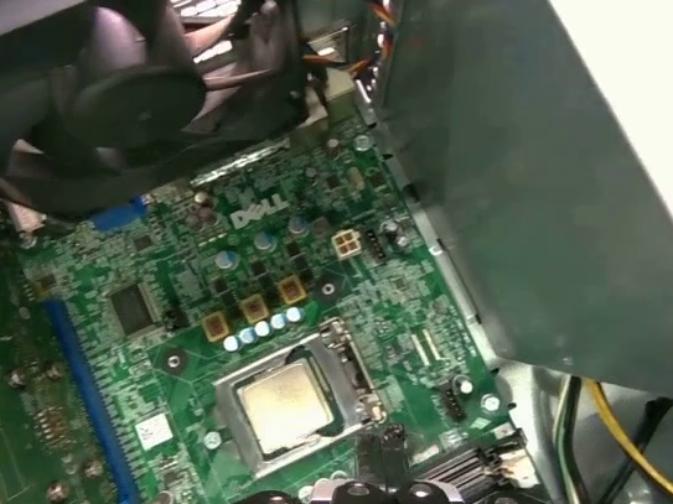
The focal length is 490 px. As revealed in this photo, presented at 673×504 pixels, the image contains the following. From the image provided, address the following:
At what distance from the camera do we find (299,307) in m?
0.221

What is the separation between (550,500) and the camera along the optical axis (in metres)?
0.215

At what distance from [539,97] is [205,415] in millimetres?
183

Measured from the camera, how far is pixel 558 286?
0.139m

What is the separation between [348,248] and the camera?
21.6 cm

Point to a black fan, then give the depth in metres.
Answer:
(139,83), 0.121 metres

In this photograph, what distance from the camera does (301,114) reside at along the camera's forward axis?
172 millimetres

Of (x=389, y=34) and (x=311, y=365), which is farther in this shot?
(x=311, y=365)

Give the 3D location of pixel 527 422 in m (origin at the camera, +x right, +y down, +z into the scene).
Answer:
(0.089, 0.080, 0.226)

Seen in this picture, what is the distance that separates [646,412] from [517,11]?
0.682ft

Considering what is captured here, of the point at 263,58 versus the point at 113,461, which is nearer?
the point at 263,58

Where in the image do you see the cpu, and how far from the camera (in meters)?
(281,406), 0.212 meters

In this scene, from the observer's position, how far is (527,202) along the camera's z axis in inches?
5.30

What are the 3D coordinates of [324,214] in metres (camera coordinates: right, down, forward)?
(-0.006, -0.017, 0.229)

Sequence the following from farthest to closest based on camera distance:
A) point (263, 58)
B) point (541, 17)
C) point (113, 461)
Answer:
point (113, 461) > point (263, 58) > point (541, 17)

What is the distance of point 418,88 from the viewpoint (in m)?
0.176

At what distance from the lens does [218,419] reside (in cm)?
21.5

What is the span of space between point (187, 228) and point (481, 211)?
5.19 inches

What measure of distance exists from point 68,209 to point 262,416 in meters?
0.113
